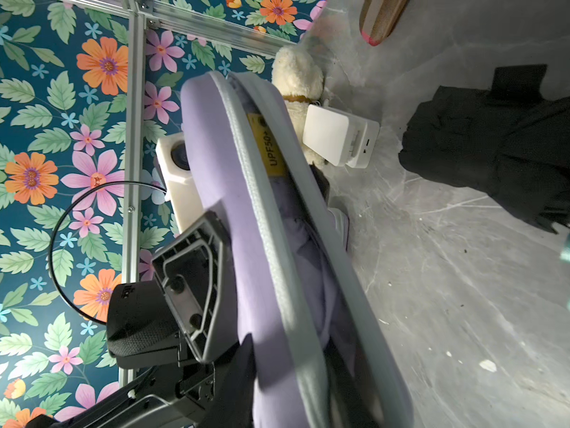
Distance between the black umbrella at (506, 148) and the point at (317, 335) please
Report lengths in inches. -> About 7.1 in apart.
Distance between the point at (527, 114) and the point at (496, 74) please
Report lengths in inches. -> About 1.6 in apart.
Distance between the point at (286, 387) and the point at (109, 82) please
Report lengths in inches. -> About 27.2 in apart.
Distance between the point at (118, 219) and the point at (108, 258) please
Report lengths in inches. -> About 3.4 in apart.
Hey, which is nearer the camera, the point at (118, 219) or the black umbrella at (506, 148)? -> the black umbrella at (506, 148)
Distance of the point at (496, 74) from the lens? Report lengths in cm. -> 17.8 cm.
